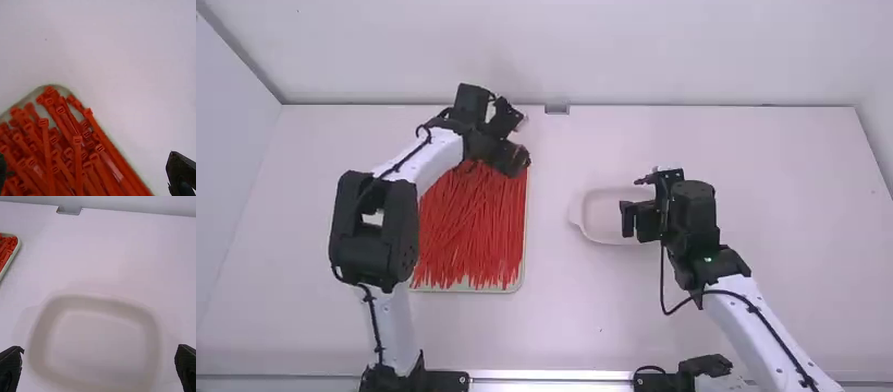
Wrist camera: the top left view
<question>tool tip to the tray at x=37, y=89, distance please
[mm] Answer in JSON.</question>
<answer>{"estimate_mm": 115}</answer>
